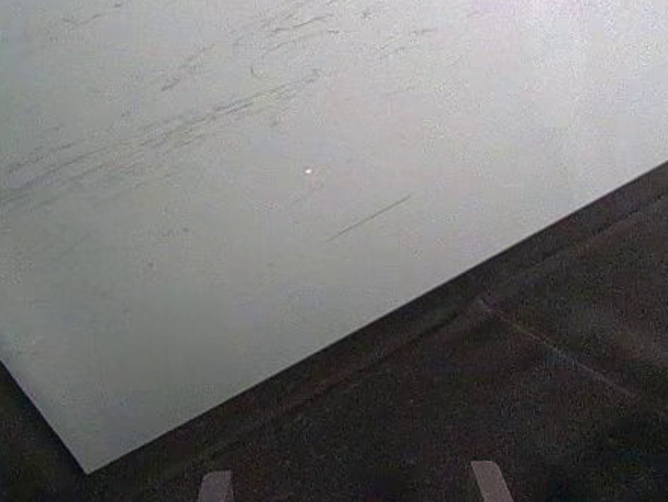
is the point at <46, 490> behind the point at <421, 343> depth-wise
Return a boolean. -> true
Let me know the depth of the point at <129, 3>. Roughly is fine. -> 0.60 metres
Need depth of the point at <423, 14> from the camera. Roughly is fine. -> 0.71 metres
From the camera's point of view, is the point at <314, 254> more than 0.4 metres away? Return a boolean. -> true
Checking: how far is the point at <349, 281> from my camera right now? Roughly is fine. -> 0.79 metres
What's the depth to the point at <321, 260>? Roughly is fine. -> 0.76 metres
